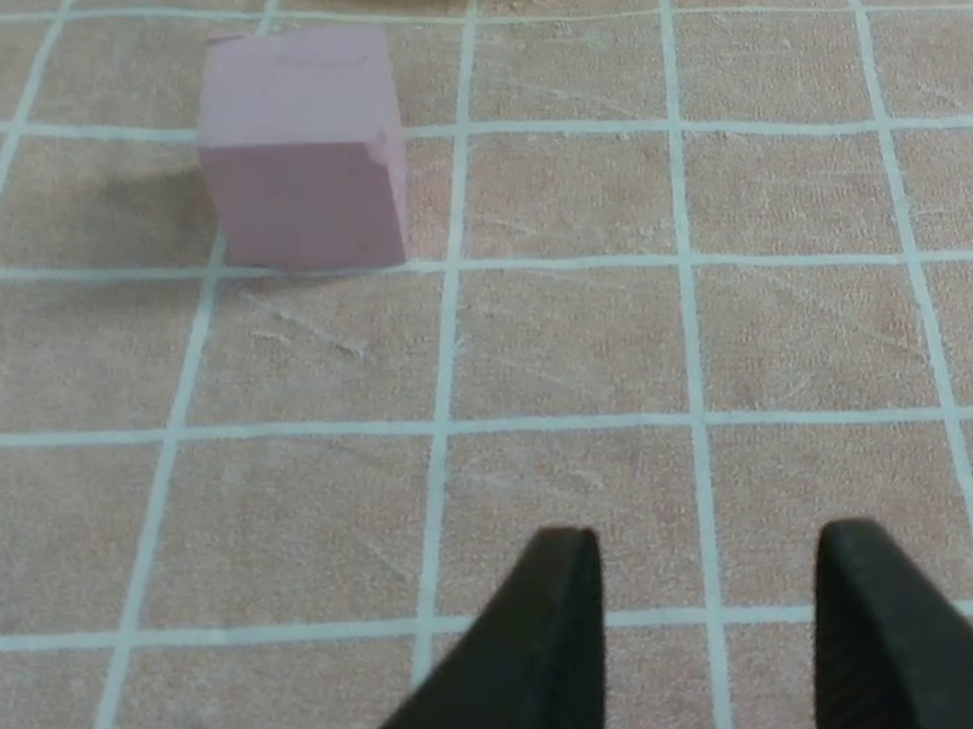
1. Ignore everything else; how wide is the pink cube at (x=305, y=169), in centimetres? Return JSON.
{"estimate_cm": 3.8}
